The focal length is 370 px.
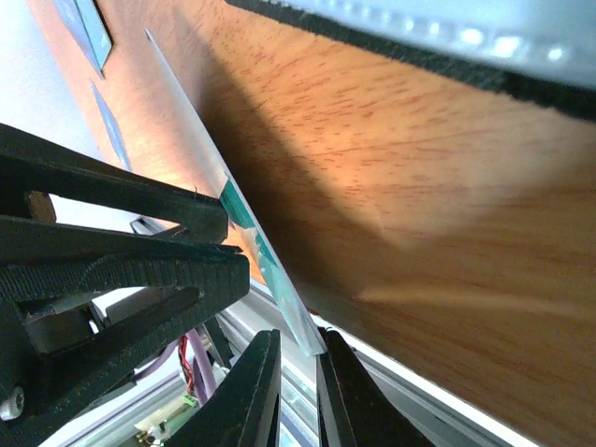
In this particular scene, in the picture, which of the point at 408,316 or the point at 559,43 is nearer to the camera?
the point at 559,43

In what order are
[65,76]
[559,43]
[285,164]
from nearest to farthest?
[559,43]
[285,164]
[65,76]

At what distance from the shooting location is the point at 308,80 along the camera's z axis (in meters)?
0.063

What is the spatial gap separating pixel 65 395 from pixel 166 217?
2.29 inches

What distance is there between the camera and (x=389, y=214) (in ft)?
0.200

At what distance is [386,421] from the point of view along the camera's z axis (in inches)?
2.16

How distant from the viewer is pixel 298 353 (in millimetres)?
155

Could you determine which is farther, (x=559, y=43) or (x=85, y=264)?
(x=85, y=264)

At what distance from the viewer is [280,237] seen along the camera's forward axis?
0.344 ft

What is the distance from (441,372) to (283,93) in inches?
2.40

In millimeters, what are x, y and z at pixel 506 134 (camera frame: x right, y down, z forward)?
(22, -10, 39)

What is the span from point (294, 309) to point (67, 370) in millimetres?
63

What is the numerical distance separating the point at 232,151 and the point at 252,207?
0.018m

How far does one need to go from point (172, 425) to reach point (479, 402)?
4.220 feet

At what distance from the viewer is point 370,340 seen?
87mm

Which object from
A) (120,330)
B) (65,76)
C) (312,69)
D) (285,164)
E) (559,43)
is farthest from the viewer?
(65,76)

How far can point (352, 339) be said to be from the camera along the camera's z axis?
0.318 ft

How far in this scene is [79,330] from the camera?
0.966 ft

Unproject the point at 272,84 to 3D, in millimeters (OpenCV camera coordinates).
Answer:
(-5, -28, 73)

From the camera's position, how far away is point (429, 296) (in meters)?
0.062

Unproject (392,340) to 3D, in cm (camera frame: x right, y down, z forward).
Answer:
(2.0, 2.5, 7.9)

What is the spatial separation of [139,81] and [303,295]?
0.119 meters

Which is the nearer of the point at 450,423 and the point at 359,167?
the point at 359,167
